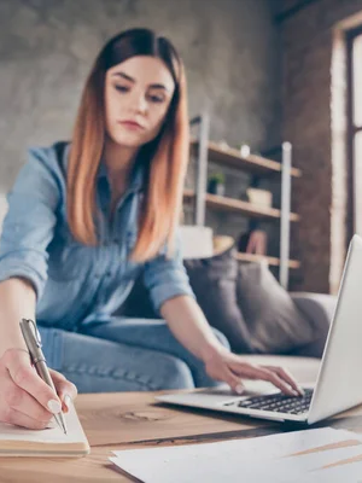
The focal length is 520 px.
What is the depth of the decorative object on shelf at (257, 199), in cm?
368.0
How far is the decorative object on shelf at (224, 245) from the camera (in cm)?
336.1
